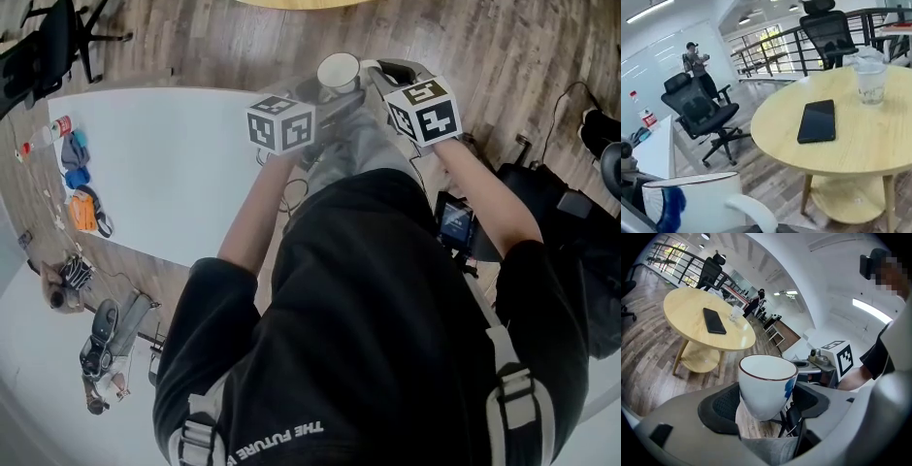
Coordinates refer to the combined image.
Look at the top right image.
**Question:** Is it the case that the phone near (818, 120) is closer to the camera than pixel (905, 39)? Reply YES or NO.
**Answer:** YES

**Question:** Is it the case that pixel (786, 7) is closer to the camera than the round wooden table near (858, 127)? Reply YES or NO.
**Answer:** NO

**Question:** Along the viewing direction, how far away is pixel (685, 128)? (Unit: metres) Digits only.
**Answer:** 1.660

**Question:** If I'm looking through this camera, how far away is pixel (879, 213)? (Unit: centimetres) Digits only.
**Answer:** 46.6

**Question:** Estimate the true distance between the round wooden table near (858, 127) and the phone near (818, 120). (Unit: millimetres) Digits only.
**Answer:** 89

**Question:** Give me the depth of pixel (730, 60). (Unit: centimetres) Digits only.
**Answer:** 561.2

